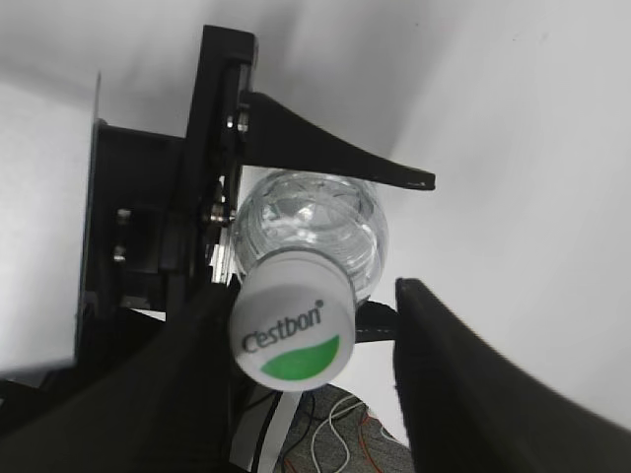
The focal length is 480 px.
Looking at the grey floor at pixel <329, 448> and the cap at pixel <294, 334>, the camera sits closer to the cap.
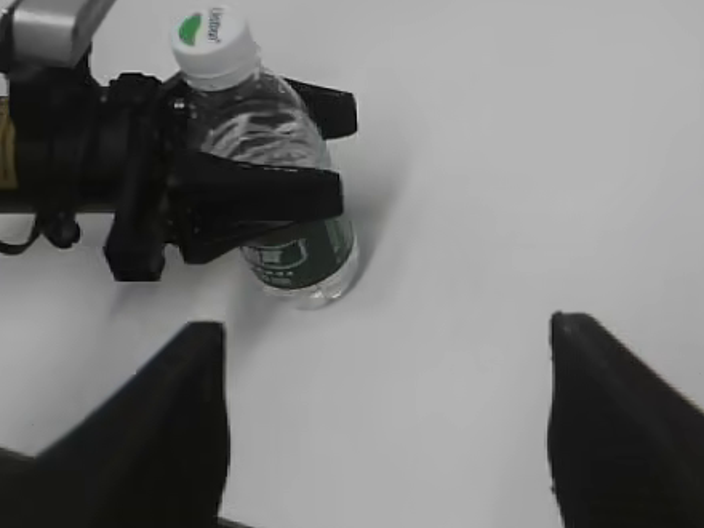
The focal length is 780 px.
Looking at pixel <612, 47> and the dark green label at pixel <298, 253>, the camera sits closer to the dark green label at pixel <298, 253>.
